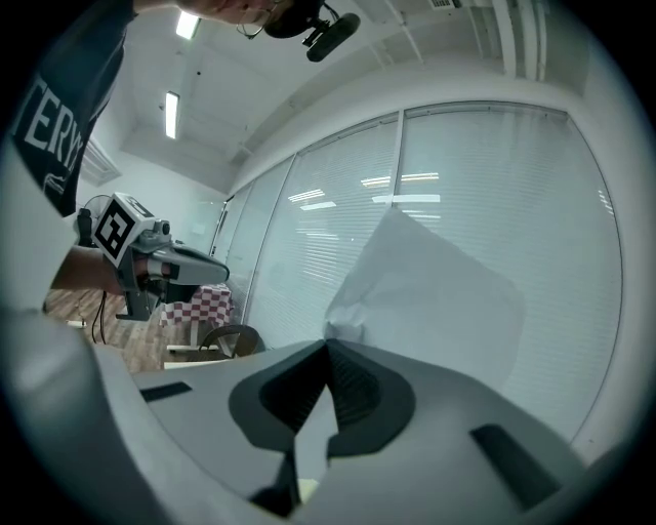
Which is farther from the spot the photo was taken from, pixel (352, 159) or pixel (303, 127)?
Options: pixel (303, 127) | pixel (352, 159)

pixel (303, 127)

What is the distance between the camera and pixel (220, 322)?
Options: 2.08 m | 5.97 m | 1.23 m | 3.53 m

1.23 m

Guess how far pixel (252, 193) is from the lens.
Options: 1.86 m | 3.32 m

1.86 m

